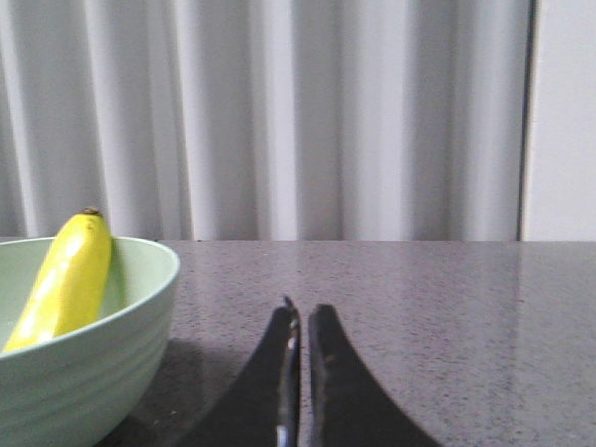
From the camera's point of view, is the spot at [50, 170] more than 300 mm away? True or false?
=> True
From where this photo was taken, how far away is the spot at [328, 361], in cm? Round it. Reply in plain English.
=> The depth of the spot at [328, 361] is 9 cm.
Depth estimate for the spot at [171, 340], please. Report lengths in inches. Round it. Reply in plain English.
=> Along the camera's viewing axis, the spot at [171, 340] is 17 in out.
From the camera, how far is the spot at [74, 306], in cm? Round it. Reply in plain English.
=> The camera sees the spot at [74, 306] at a depth of 32 cm.
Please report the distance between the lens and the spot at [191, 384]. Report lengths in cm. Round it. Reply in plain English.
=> From the viewpoint of this photo, the spot at [191, 384] is 36 cm away.
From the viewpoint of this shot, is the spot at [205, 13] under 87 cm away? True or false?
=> True
